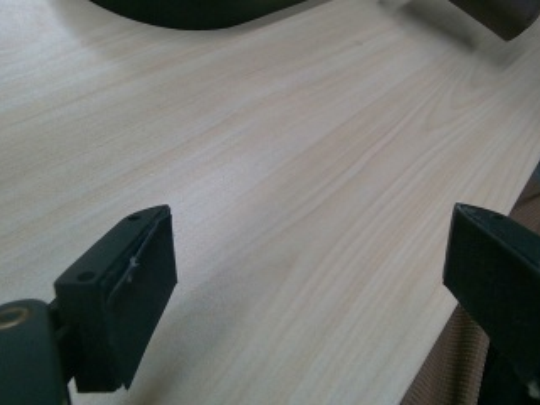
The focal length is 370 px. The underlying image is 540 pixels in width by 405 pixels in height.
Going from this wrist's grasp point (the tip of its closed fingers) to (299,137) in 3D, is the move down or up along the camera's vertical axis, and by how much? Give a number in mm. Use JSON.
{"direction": "up", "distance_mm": 42}

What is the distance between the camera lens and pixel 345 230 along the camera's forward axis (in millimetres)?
178

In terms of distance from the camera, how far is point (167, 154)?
0.17 m

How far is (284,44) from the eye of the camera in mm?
236

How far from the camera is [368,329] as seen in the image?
0.16m

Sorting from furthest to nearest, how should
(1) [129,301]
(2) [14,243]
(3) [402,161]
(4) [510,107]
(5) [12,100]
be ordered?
(4) [510,107] → (3) [402,161] → (5) [12,100] → (2) [14,243] → (1) [129,301]

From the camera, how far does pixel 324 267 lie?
6.47 inches

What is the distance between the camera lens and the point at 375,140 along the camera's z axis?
0.711 ft

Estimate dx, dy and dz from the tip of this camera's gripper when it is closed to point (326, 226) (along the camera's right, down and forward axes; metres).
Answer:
(0.015, 0.005, 0.063)

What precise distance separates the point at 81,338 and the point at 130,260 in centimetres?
1.6

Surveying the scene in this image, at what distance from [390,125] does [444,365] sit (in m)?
0.15

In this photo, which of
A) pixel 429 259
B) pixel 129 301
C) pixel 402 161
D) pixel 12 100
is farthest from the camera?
pixel 402 161

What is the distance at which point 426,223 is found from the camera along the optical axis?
196 mm

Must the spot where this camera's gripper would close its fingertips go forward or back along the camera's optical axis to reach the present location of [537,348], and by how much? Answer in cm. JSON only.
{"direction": "back", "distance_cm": 4.6}

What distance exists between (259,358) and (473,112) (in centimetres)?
23.7

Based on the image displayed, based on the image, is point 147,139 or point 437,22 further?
point 437,22

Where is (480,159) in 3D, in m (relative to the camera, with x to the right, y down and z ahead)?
(0.139, -0.029, 0.240)

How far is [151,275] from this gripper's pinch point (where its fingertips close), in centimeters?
5.0

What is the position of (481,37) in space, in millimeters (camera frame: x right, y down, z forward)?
(197, -153, 335)

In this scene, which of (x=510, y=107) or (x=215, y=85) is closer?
(x=215, y=85)

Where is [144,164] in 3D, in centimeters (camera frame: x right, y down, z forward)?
(-5.6, -1.7, 16.3)

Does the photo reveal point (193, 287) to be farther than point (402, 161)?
No

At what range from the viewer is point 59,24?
188 mm

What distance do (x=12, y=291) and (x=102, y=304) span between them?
0.08 m

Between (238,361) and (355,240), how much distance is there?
7.9 centimetres

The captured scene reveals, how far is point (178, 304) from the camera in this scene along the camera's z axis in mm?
138

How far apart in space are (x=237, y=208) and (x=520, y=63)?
0.33 metres
